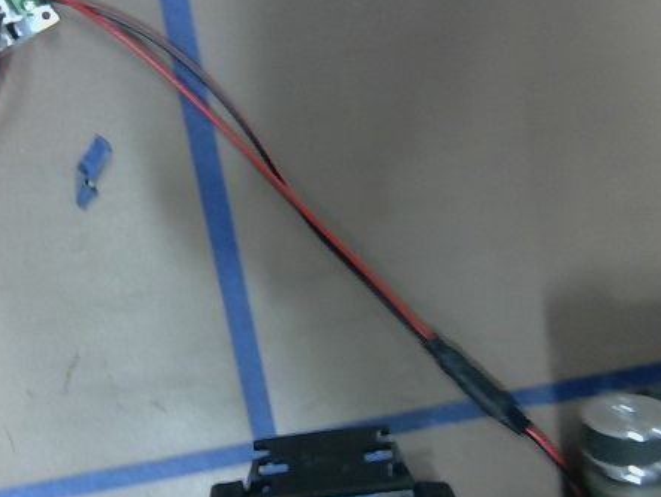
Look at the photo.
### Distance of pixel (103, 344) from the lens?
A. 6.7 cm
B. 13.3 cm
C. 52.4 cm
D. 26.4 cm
D.

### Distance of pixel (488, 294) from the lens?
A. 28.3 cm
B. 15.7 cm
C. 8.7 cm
A.

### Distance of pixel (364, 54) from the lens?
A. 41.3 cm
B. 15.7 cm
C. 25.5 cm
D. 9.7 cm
C.

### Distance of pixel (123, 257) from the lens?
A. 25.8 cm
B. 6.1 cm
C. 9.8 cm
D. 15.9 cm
A.

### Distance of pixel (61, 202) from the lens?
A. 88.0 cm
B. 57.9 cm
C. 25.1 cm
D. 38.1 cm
C.

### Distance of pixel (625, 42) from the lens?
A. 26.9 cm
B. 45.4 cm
A.

